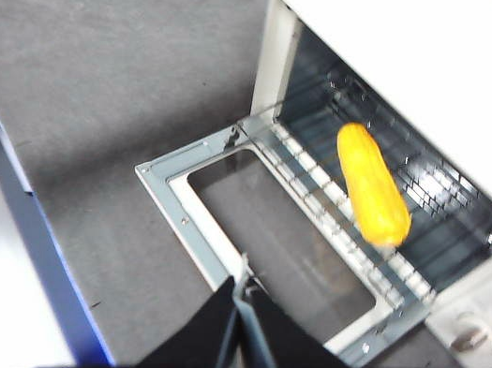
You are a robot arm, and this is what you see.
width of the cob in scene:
1.6 inches
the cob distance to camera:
14.9 inches
